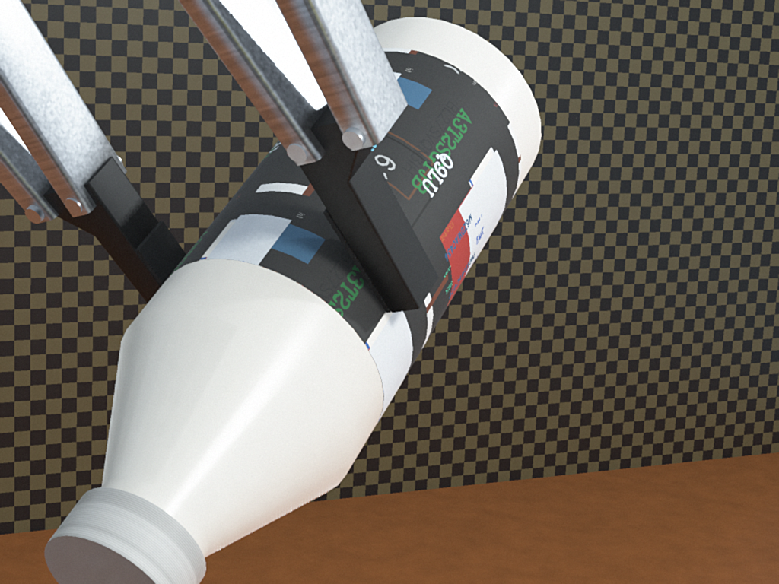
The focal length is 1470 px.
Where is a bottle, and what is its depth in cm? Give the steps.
Position in the image: (293, 327)
Opposite edges: (184, 257), (397, 388)
Apparent span = sqrt((397 - 184)**2 + (388 - 257)**2) = 250 px
Physical span ~ 5.7 cm
Distance from the camera = focal length * physical span / apparent span = 1470 * 5.7 / 250 = 33.5 cm
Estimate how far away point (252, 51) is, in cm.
29.0
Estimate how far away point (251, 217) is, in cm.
33.1
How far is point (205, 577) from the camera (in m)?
2.906
